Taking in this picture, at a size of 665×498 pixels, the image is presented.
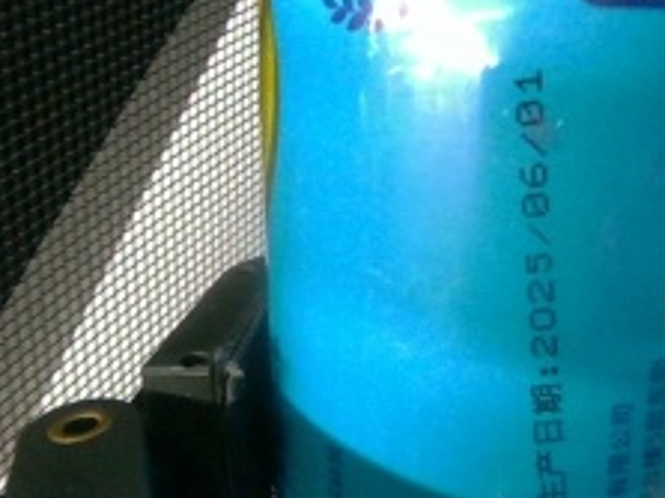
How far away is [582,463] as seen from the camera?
2.28 inches

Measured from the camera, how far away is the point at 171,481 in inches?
2.82

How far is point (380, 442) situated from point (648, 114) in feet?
0.13

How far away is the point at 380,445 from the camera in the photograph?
0.206ft

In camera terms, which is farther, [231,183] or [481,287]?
[231,183]

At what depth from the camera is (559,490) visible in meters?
0.06

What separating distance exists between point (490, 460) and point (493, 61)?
0.118ft

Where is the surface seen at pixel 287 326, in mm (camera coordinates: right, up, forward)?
(-4, -8, 70)

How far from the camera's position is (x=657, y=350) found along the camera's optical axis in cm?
5.7

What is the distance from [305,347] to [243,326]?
0.042 ft

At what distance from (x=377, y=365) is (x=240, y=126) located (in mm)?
228

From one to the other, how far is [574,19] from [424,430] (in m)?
0.04

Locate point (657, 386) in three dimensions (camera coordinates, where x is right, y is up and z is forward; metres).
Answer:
(0.031, -0.013, 0.057)

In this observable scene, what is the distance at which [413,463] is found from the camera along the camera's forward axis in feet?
0.20

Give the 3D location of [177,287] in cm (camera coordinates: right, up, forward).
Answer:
(-6.0, -1.6, 26.9)

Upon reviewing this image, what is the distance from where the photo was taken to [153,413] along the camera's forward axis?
0.07m

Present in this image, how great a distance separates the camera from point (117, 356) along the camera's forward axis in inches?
10.55

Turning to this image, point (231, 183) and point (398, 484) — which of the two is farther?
point (231, 183)

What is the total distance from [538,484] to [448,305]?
0.064ft

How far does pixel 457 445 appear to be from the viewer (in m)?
0.06
